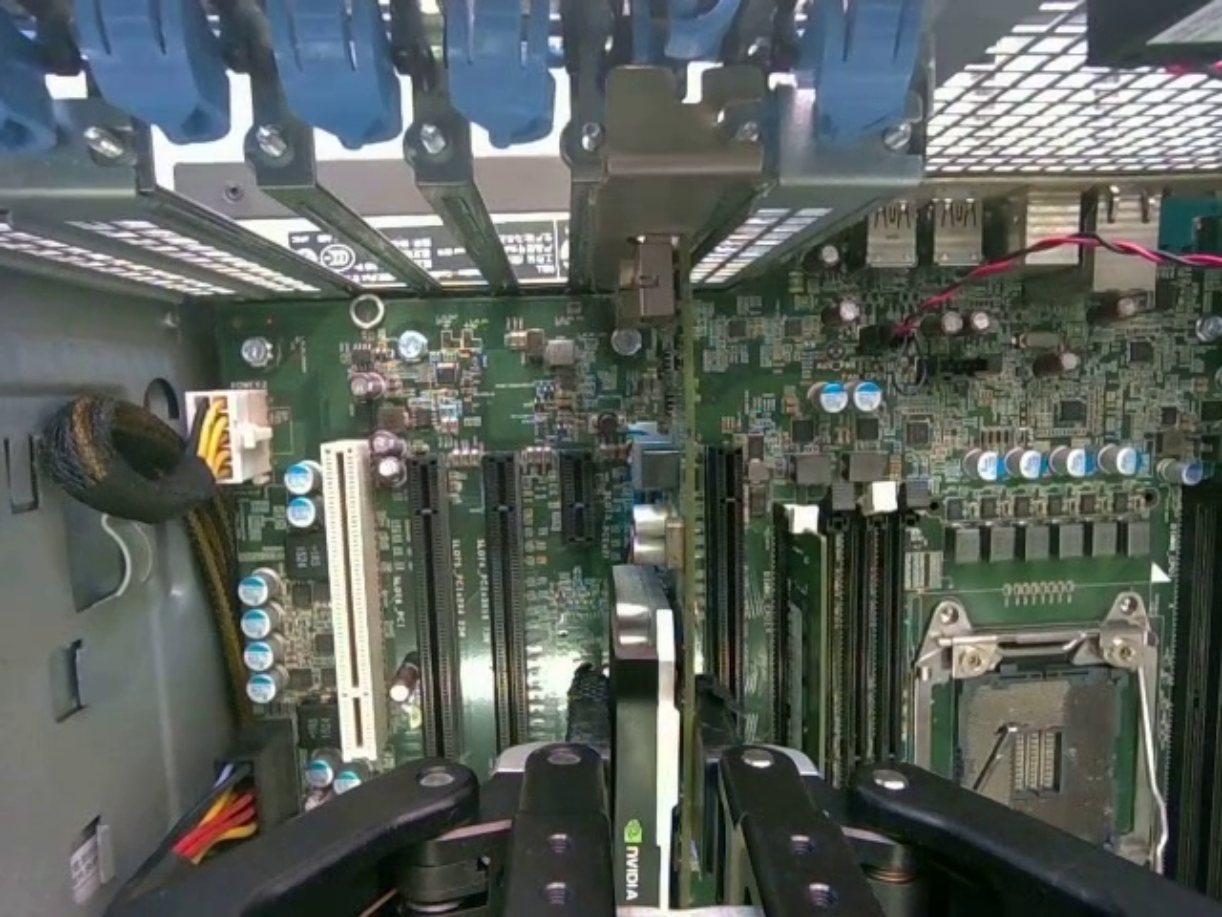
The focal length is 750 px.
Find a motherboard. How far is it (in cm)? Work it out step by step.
Location: (930, 526)
Endpoints: (241, 543), (1179, 567)
Span in the image = √((1179 − 241)² + (567 − 543)²) = 938 px
Physical span ≈ 27.4 cm
Distance from the camera = focal length × physical span / span in the image = 750 × 27.4 / 938 = 21.9 cm
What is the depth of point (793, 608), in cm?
20.6
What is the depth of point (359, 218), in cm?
12.0
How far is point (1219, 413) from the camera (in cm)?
22.0
